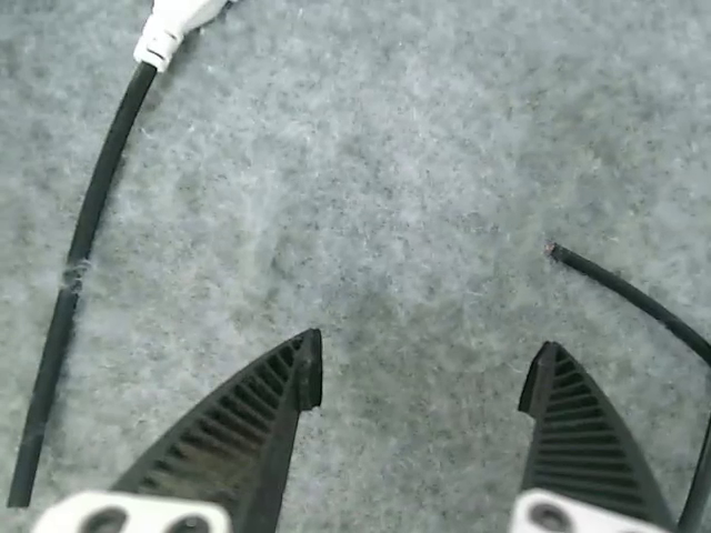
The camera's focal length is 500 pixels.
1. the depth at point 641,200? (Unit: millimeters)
169
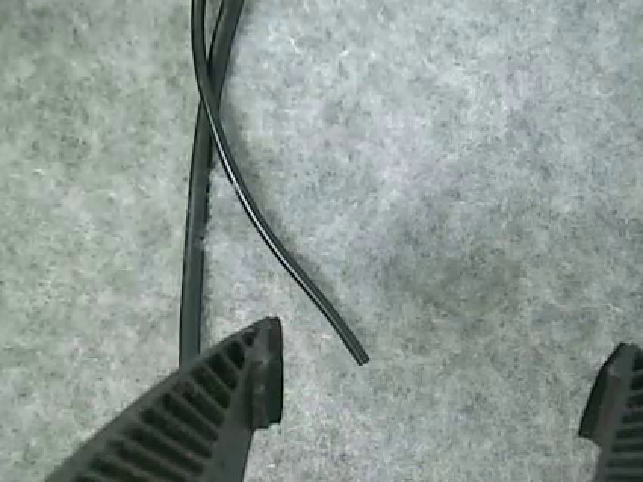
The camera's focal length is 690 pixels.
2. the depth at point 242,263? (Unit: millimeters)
185
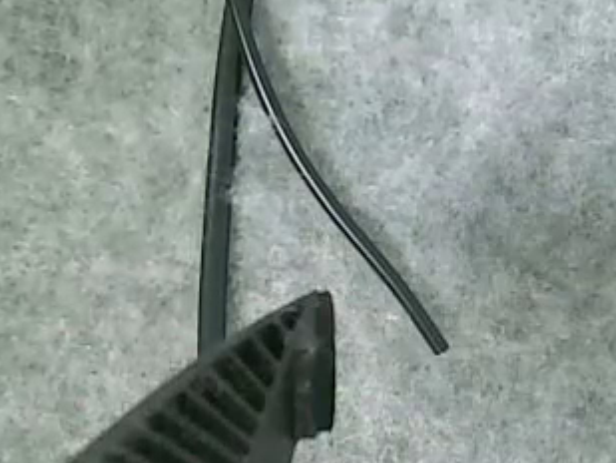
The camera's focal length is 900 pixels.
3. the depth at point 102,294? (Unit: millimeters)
187
